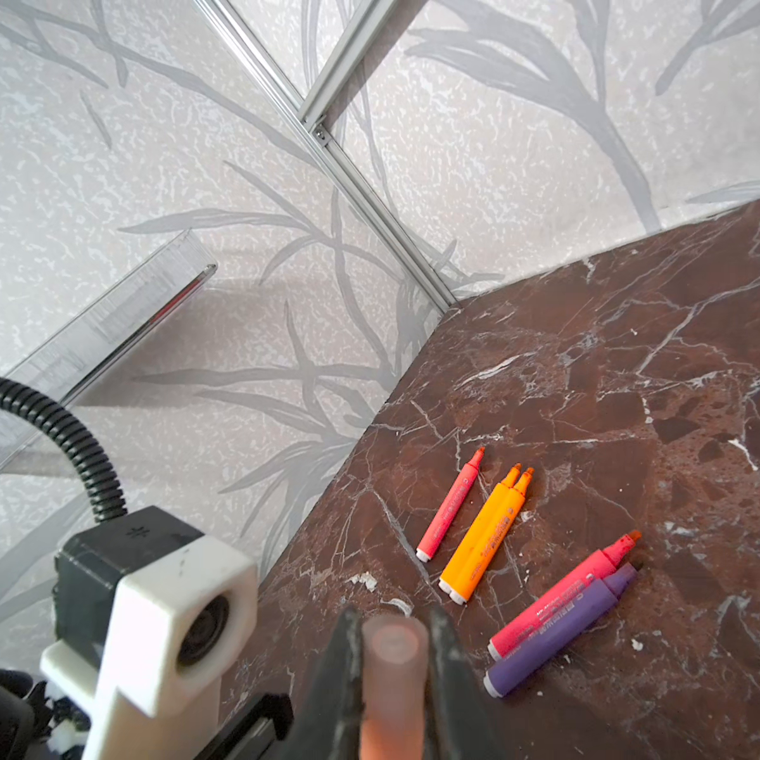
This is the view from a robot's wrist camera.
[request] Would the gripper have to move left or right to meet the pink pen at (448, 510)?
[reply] Right
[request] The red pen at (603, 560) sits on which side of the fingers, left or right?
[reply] Right
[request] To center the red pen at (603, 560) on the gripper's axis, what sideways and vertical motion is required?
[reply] 142 millimeters right, then 131 millimeters down
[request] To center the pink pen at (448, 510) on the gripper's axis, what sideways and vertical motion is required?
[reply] 62 millimeters right, then 202 millimeters down
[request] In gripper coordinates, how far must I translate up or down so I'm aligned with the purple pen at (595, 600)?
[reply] 142 millimeters down
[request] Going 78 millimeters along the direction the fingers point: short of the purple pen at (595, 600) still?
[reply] Yes
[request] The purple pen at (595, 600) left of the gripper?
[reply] No
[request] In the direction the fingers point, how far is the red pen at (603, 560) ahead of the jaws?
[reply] 134 millimeters
